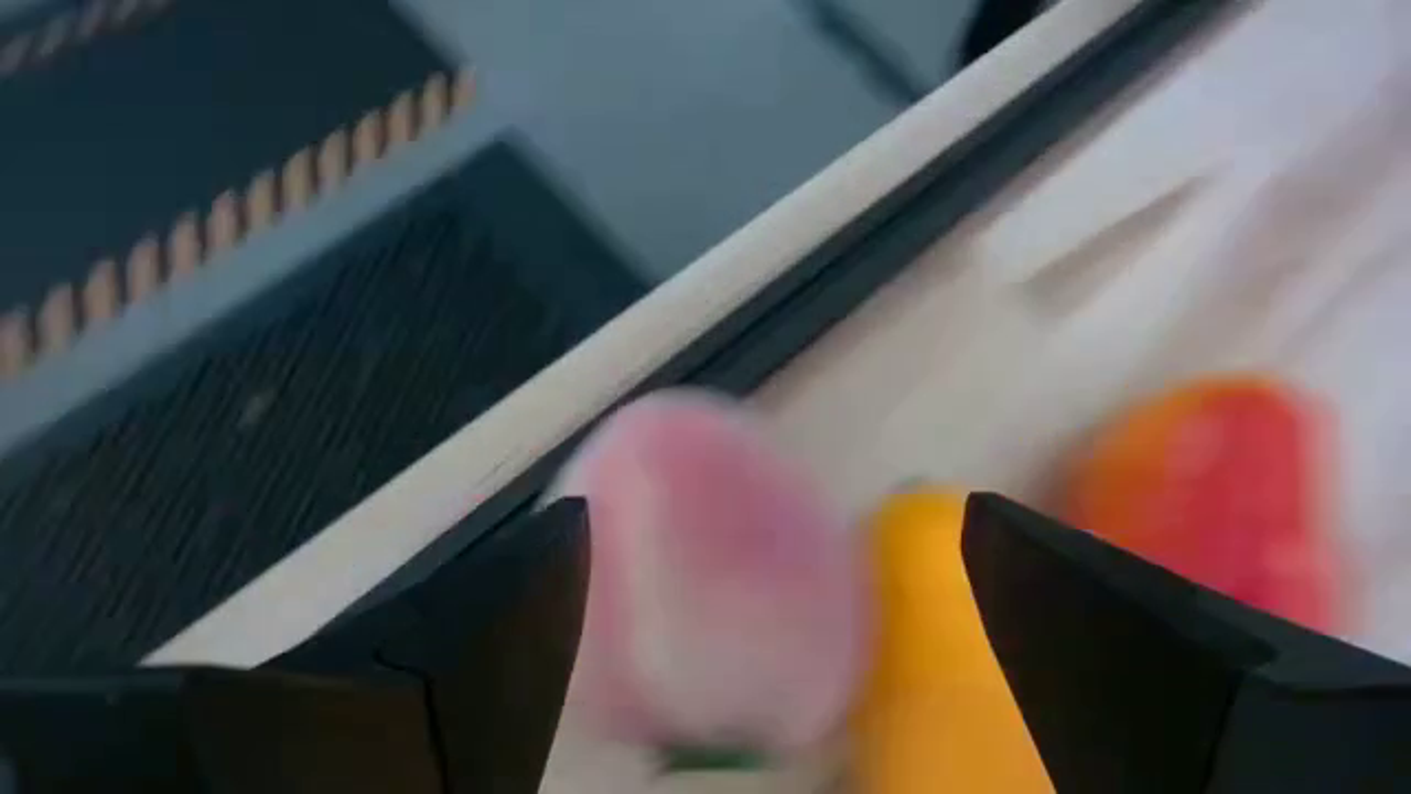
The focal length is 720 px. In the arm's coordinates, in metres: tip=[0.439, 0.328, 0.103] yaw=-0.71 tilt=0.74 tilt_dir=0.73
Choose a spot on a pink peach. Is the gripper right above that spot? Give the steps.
Pink peach: at (706, 578)
Where the gripper would land: (753, 555)
Error right in the image ~ -0.009 m
Error up in the image ~ -0.004 m
Image right, in the arm's axes = (cos(yaw), sin(yaw)) = (cos(-0.71), sin(-0.71)) = (0.758, -0.652)
Image up, in the arm's axes = (-sin(yaw), cos(yaw)) = (0.652, 0.758)
Move = error right * image right + error up * image up = -0.009 * (0.758, -0.652) + (-0.004) * (0.652, 0.758) = (-0.009, 0.003) m
Target = tip + move = (0.439, 0.328) + (-0.009, 0.003) = (0.430, 0.331) m
Distance to move = sqrt((-0.009)**2 + 0.003**2) = 0.009 m
Lined up (within 0.02 m)? 0.009 < 0.02, so yes
